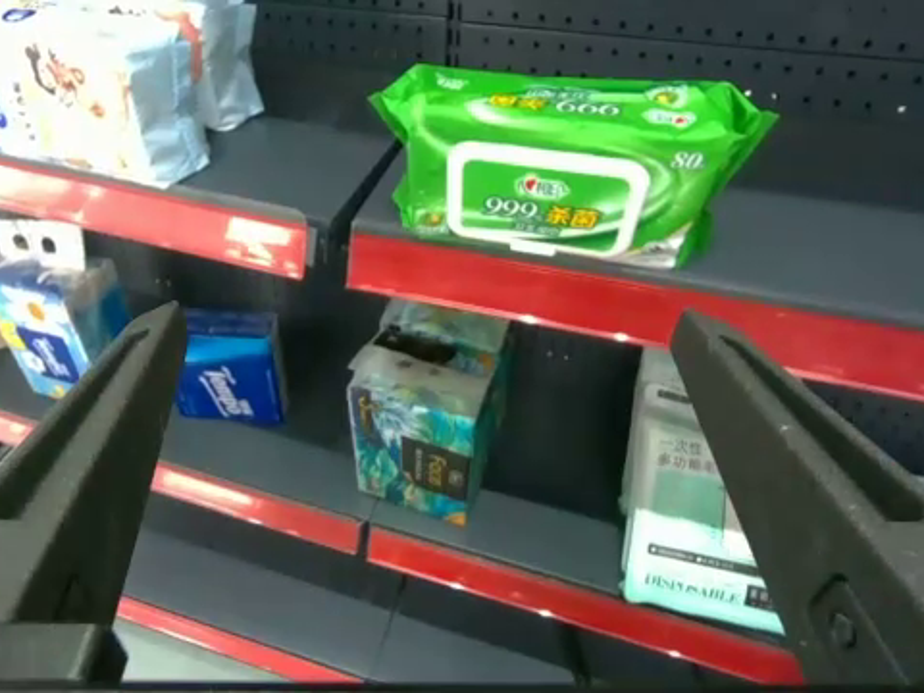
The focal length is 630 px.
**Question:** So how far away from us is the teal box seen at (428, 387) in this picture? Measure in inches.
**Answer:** It's about 25.8 in away.

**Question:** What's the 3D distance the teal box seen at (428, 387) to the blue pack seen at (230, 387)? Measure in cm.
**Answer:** That's roughly 33.2 cm.

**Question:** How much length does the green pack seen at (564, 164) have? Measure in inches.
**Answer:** It's about 7.5 in long.

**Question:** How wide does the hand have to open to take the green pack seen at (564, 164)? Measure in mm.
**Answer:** Maybe 106 mm.

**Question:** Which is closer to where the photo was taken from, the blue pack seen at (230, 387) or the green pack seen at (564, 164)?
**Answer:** Closer: the green pack

